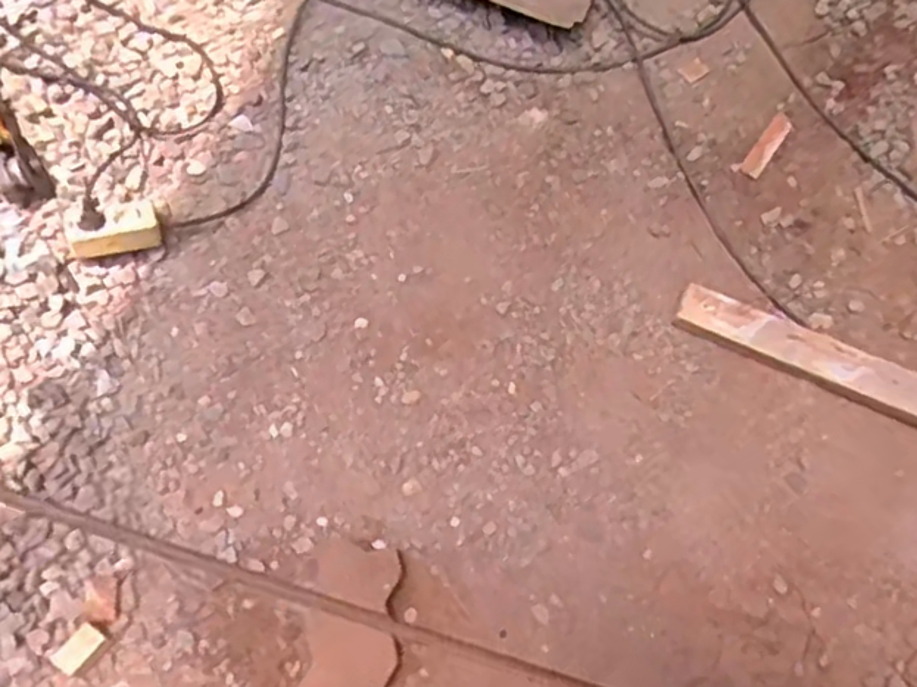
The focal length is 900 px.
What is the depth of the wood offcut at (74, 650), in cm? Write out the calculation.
Edge pixels: (99, 628), (58, 671)
Physical span ≈ 7.3 cm
Apparent span = √((99 - 58)² + (671 - 628)²) = 59 px
Depth = focal length · physical span / apparent span = 900 · 7.3 / 59 = 111.4 cm
